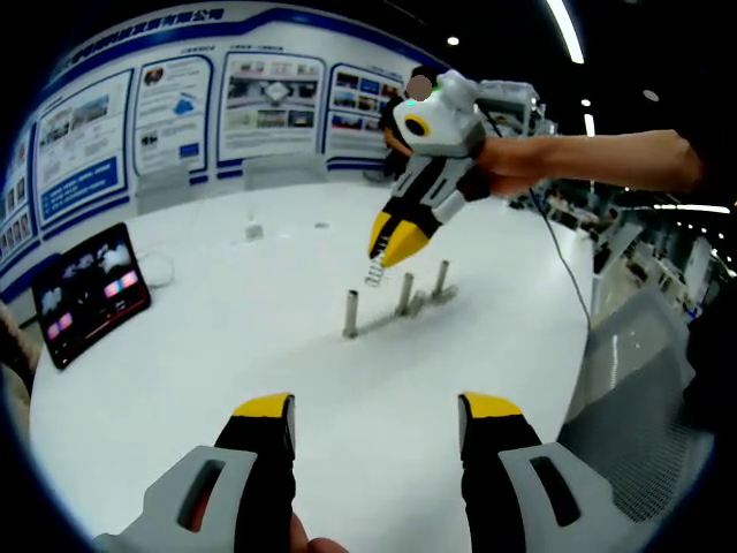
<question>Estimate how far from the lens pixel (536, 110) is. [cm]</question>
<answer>About 164.5 cm from the camera.</answer>
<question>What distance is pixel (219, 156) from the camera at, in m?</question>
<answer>The depth is 1.514 m.</answer>
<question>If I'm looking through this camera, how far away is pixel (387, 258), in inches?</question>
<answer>Depth: 8.6 in.</answer>
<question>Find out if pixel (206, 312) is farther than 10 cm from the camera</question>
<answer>Yes</answer>
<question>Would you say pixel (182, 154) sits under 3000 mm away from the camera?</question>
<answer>Yes</answer>
